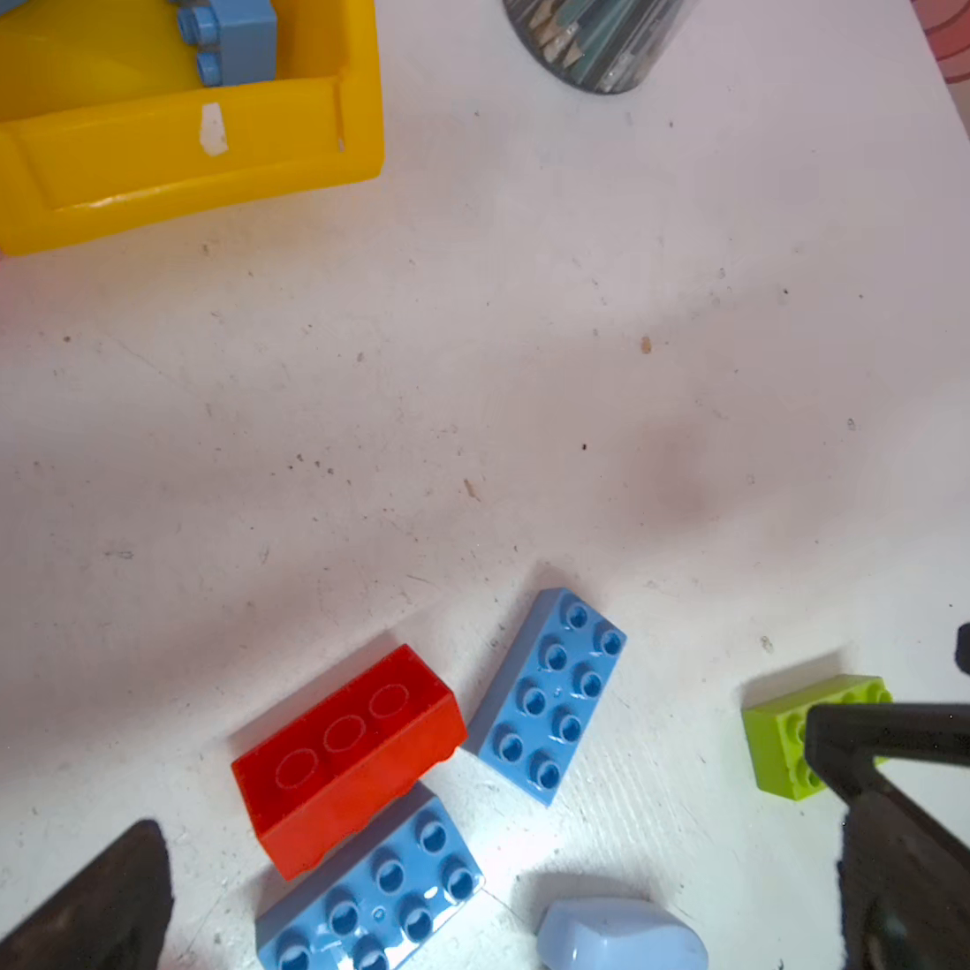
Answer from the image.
If the items were listed from top to bottom as they appear in the image, would the red lego at (324, 775) come after the blue lego at (337, 936)? no
To look directly at the blue lego at (337, 936), should a person facing the camera head-on turn right or left? right
